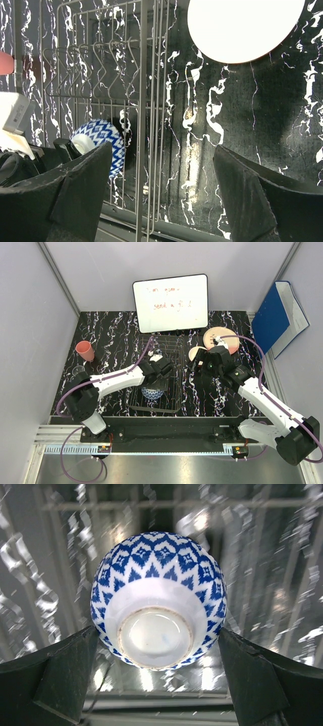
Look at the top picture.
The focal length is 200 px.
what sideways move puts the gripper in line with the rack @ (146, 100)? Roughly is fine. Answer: left: 26mm
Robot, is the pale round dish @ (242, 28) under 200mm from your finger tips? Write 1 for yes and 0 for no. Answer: 1
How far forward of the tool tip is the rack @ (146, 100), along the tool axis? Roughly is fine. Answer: 173mm
